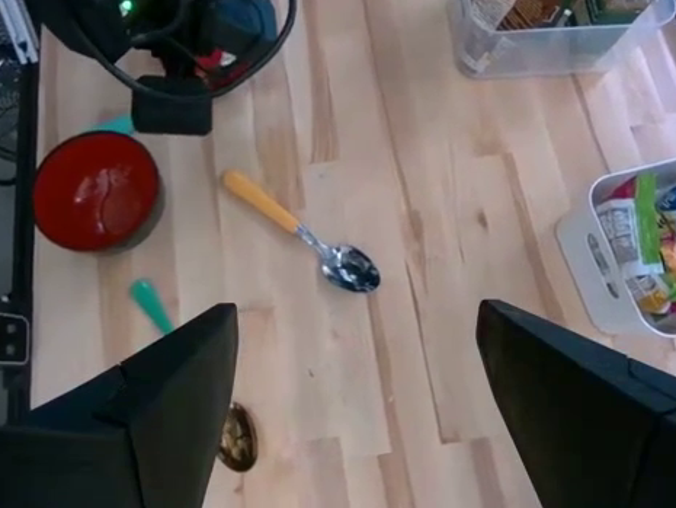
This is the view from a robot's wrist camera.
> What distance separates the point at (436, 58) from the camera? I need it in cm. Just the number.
52.5
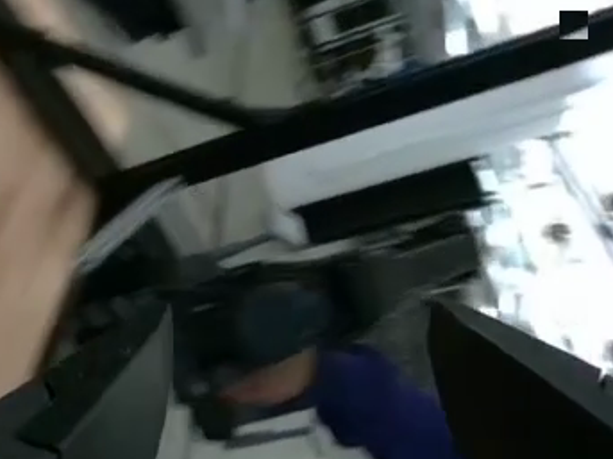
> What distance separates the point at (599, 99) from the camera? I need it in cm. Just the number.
426.8
